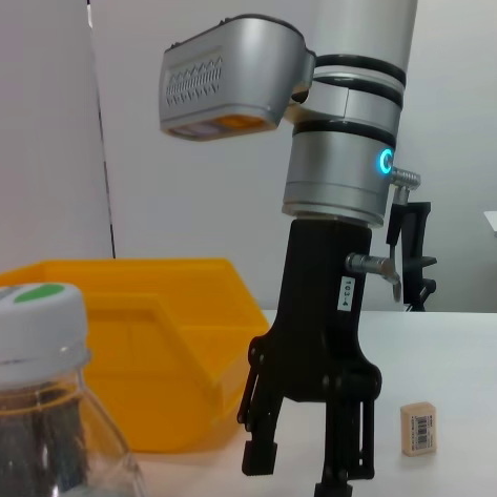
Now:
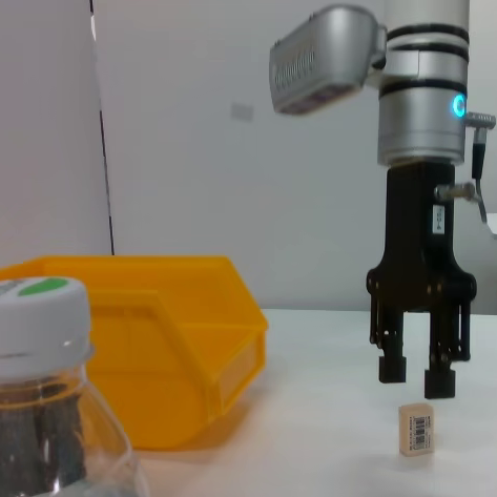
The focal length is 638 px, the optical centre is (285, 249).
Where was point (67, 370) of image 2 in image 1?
[65, 375]
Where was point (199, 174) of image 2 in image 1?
[198, 177]
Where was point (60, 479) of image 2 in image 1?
[59, 484]
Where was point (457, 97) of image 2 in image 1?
moved
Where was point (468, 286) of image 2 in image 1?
moved
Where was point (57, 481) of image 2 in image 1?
[56, 487]
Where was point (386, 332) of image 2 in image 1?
moved
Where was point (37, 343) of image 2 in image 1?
[33, 349]
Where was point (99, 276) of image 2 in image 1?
[100, 280]
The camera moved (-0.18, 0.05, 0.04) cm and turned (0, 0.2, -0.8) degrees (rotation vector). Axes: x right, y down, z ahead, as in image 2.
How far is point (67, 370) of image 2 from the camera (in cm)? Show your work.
Match in image 1: (65, 375)
Lens distortion: small
With the camera's turn undone = (65, 375) rotated by (0, -0.2, 0.8) degrees = (61, 372)
Shift in x = 61 − 67 = -6 px, too small to triangulate
Depth ≈ 15.3 cm
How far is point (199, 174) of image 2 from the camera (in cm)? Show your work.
Match in image 1: (198, 177)
Lens distortion: small
With the camera's turn undone = (198, 177) rotated by (0, -0.2, 0.8) degrees = (197, 176)
Shift in x = 197 − 199 = -2 px, too small to triangulate
Depth ≈ 84.8 cm
